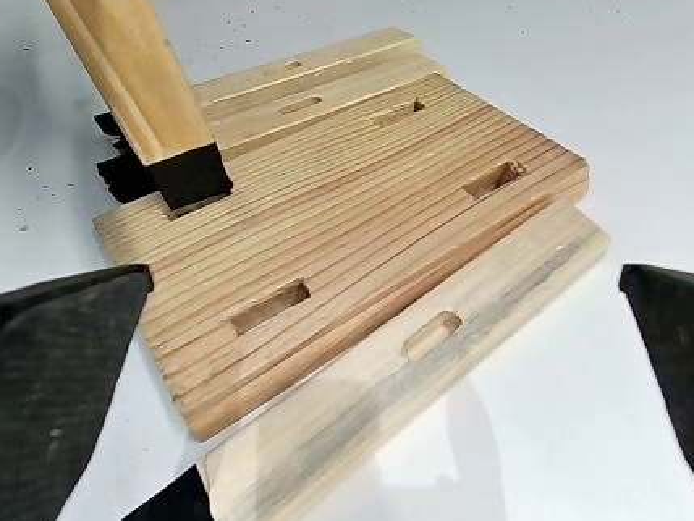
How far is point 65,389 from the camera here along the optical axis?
7.7 centimetres

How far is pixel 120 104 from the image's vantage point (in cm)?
22.5

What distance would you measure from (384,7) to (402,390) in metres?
0.390

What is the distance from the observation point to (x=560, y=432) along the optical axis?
184mm

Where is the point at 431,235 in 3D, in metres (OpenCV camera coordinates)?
(0.040, -0.012, 0.231)

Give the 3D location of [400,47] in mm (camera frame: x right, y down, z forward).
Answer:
(40, -158, 359)

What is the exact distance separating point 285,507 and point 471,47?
35.7cm

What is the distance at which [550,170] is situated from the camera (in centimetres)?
24.4

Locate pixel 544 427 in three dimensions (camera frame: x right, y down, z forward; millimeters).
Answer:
(77, 65, 186)

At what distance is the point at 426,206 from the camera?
0.798ft

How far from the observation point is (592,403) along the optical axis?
0.188m

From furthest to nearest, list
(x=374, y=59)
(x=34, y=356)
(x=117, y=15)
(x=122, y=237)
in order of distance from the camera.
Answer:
(x=374, y=59), (x=122, y=237), (x=117, y=15), (x=34, y=356)

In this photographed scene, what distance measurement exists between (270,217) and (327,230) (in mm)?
32

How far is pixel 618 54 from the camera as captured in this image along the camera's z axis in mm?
356

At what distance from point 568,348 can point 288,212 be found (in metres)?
0.149

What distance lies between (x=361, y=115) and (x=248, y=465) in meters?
0.206

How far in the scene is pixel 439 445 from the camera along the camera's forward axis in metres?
0.189

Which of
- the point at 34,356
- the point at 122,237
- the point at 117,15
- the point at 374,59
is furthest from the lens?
the point at 374,59

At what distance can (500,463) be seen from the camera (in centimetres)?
18.1

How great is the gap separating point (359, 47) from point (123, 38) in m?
0.188

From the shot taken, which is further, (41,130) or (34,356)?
(41,130)

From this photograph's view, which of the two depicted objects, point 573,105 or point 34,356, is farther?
point 573,105
